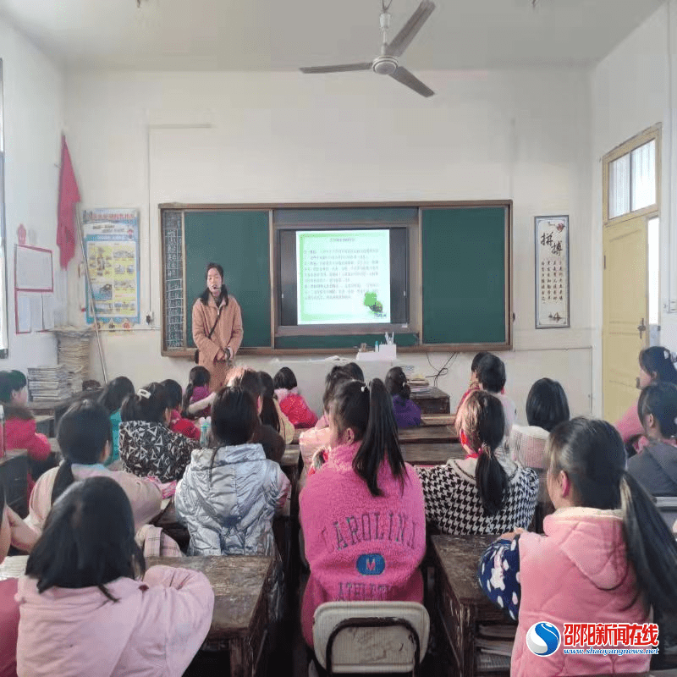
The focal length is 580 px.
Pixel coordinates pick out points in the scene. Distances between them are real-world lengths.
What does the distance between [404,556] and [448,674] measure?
392mm

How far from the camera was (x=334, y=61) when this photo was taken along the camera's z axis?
5516 mm

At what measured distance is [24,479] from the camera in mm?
2994

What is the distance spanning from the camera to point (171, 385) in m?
3.20

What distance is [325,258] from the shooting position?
5.79 metres

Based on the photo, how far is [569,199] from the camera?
5.88 metres

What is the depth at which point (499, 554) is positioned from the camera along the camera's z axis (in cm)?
121

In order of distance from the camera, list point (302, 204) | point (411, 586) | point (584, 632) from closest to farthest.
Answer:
point (584, 632), point (411, 586), point (302, 204)

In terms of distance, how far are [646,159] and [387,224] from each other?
7.57ft

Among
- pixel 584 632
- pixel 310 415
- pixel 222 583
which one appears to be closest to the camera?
pixel 584 632

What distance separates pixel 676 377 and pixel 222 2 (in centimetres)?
419

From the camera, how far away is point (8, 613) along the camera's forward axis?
1.10 meters

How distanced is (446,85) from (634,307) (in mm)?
2812

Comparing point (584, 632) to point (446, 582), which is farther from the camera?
point (446, 582)

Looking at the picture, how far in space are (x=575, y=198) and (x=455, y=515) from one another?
16.4 ft

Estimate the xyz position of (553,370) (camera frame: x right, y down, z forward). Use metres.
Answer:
(2.19, 0.32, 5.91)

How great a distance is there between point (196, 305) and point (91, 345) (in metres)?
1.25

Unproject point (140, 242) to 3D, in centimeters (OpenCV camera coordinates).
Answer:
(-197, -95, 575)

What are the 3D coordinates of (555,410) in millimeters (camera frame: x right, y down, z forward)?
(932, 311, 2488)

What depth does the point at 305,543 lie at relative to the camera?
62.2 inches

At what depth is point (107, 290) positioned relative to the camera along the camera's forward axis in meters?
5.75

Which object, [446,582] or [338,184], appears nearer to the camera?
[446,582]
